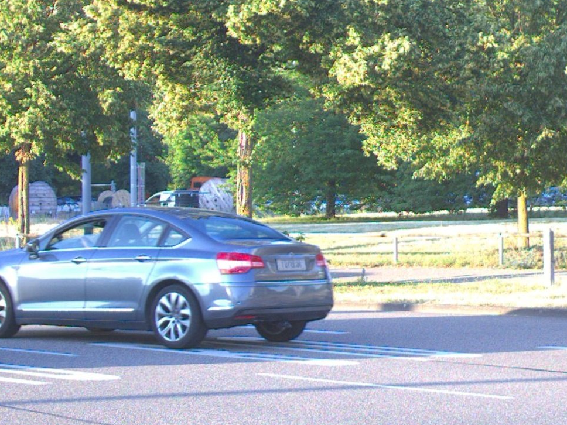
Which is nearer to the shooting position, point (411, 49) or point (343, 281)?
point (343, 281)

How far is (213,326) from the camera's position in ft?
67.3

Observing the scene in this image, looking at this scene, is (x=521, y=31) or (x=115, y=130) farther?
(x=115, y=130)

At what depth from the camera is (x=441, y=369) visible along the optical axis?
60.5ft

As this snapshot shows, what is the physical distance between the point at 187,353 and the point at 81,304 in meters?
2.01

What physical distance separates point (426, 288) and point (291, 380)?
15.4 m

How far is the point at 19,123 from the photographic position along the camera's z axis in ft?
154

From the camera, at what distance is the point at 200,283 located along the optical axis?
2067 centimetres

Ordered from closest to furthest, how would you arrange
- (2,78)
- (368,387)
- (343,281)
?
(368,387) → (343,281) → (2,78)

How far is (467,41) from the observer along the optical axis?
3304 centimetres

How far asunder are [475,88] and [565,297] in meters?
4.92

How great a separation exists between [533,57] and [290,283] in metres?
20.2

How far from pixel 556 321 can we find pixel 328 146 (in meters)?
53.0

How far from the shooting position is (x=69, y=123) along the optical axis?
4502cm

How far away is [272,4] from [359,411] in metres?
17.6

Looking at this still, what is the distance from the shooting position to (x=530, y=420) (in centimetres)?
1382

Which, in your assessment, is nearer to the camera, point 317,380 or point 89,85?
point 317,380

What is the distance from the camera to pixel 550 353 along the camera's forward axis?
20.2 meters

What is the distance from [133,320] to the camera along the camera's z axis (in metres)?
21.3

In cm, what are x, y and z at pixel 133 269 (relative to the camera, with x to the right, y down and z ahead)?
(-158, 60, 2127)

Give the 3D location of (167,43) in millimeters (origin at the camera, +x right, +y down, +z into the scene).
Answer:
(-1933, -2821, 33764)

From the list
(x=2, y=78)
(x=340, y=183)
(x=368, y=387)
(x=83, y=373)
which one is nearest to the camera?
(x=368, y=387)

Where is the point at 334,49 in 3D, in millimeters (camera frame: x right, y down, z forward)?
(843, -2665, 33032)
